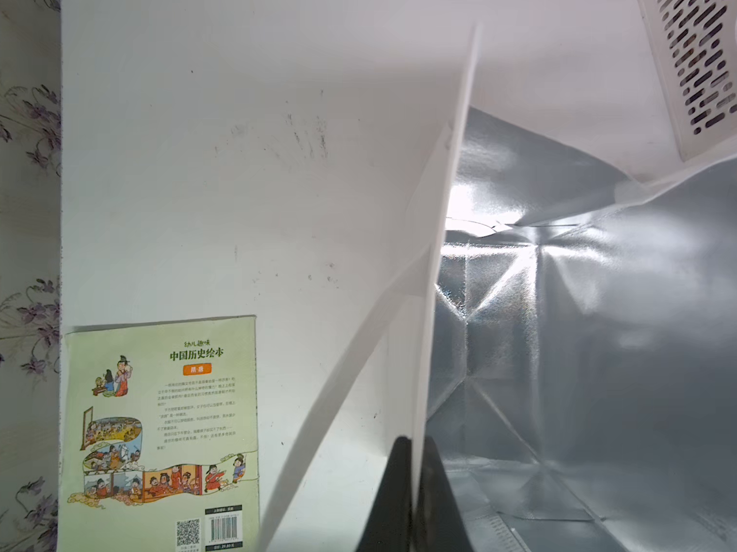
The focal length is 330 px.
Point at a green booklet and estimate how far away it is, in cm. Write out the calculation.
Position in the image: (160, 442)
Edge pixels: (63, 440), (257, 437)
Apparent span = √((257 − 63)² + (440 − 437)²) = 194 px
True span ≈ 19.6 cm
Distance from the camera = focal length × true span / apparent span = 330 × 19.6 / 194 = 33.3 cm
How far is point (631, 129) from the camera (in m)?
0.421
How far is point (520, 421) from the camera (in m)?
0.364
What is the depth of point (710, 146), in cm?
38.2
